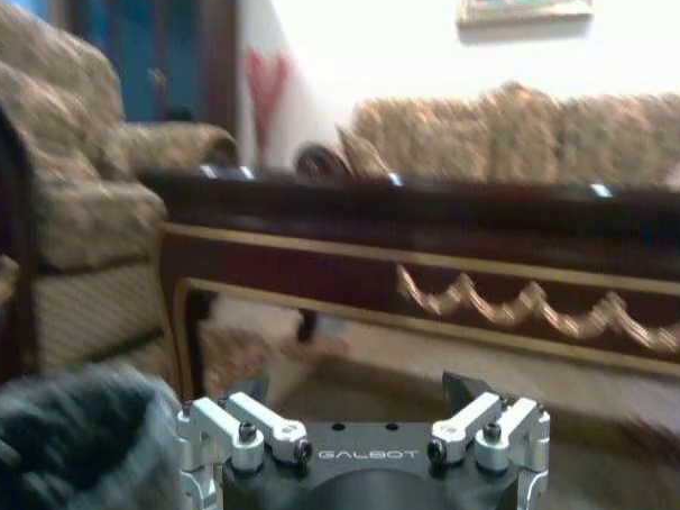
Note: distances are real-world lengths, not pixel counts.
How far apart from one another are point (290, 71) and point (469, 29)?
135.0 centimetres

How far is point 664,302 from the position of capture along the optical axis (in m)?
0.524

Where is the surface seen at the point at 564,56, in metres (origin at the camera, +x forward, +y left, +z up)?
(2.247, -1.390, 0.918)

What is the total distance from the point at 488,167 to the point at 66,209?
6.603ft

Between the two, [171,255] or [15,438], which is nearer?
[15,438]

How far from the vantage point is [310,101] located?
2861mm

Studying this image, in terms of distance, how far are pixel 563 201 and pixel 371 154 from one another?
1532mm

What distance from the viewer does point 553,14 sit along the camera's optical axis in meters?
2.245

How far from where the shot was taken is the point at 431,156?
83.44 inches

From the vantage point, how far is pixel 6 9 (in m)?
1.403

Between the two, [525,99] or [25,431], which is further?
[525,99]

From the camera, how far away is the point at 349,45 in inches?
107.22

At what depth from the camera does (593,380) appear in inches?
52.33

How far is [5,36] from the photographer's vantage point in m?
1.379

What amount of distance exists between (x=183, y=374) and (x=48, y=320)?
0.496 m

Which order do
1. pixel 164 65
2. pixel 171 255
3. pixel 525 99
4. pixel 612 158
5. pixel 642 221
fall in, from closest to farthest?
pixel 642 221 → pixel 171 255 → pixel 612 158 → pixel 525 99 → pixel 164 65

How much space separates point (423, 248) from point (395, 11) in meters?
2.346

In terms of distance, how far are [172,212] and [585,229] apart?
32.03 inches

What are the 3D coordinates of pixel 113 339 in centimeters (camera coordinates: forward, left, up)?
(123.2, 77.7, -21.8)

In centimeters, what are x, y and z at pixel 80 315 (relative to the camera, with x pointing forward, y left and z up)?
(111.2, 80.6, -14.0)

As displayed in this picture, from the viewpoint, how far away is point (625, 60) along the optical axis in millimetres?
2141

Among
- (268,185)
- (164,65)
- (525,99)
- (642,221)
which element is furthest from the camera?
(164,65)

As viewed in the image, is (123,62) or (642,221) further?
(123,62)
